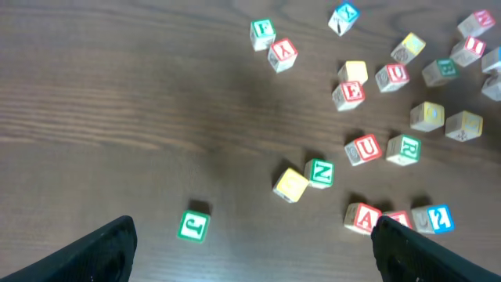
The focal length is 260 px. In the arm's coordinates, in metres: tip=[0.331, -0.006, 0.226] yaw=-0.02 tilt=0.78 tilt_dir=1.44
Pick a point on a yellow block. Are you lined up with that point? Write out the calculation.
Yellow block: pixel (293, 182)
Going straight down, the gripper lands at: (230, 226)
Gap right in the picture ≈ 0.073 m
Gap up in the picture ≈ 0.051 m
Picture right, in the arm's axes = (cos(yaw), sin(yaw)) = (cos(-0.02), sin(-0.02)) = (1.000, -0.020)
Picture up, in the arm's axes = (-sin(yaw), cos(yaw)) = (0.020, 1.000)
Move = gap right × picture right + gap up × picture up = 0.073 × (1.000, -0.020) + 0.051 × (0.020, 1.000) = (0.074, 0.050) m
New position = tip + move = (0.331, -0.006) + (0.074, 0.050) = (0.405, 0.044) m
Distance to move = √(0.074² + 0.050²) = 0.089 m
Lined up (within 0.02 m)? 0.089 ≥ 0.02, so no
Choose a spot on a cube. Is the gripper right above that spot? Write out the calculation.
Cube: pixel (465, 122)
Going straight down, the gripper lands at: (230, 226)
Gap right in the picture ≈ 0.325 m
Gap up in the picture ≈ 0.143 m
Picture right, in the arm's axes = (cos(yaw), sin(yaw)) = (cos(-0.02), sin(-0.02)) = (1.000, -0.020)
Picture up, in the arm's axes = (-sin(yaw), cos(yaw)) = (0.020, 1.000)
Move = gap right × picture right + gap up × picture up = 0.325 × (1.000, -0.020) + 0.143 × (0.020, 1.000) = (0.328, 0.136) m
New position = tip + move = (0.331, -0.006) + (0.328, 0.136) = (0.659, 0.130) m
Distance to move = √(0.328² + 0.136²) = 0.355 m
Lined up (within 0.02 m)? 0.355 ≥ 0.02, so no
